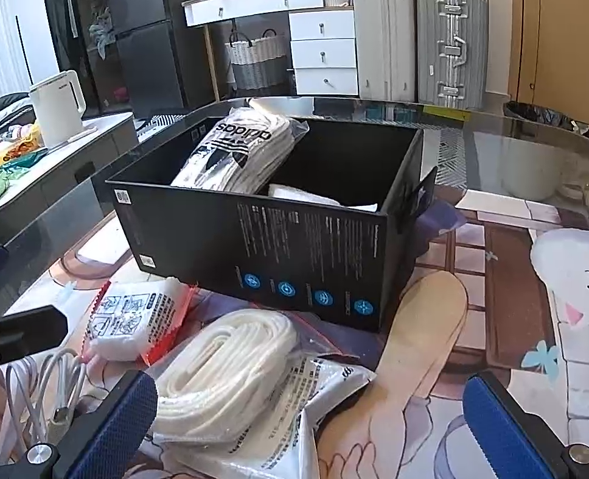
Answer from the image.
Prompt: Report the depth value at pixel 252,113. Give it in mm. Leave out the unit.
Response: 264

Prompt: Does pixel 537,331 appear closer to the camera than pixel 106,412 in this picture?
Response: nope

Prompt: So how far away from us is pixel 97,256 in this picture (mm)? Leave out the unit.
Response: 281

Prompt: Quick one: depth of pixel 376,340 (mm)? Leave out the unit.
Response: 188

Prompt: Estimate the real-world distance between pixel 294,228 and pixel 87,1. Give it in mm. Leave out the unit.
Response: 2993

